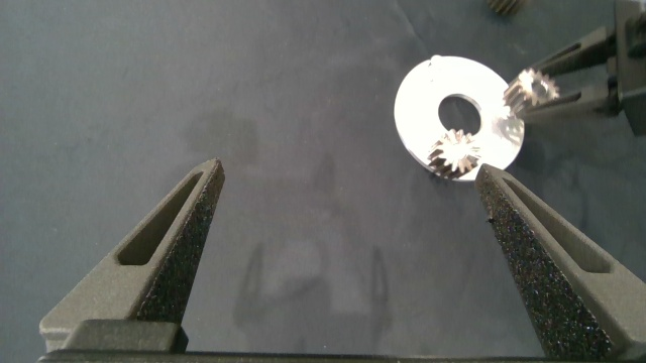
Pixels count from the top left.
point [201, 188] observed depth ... 0.10 m
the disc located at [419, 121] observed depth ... 0.33 m
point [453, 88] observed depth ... 0.34 m
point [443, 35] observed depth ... 0.37 m
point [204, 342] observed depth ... 0.26 m
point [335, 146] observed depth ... 0.32 m
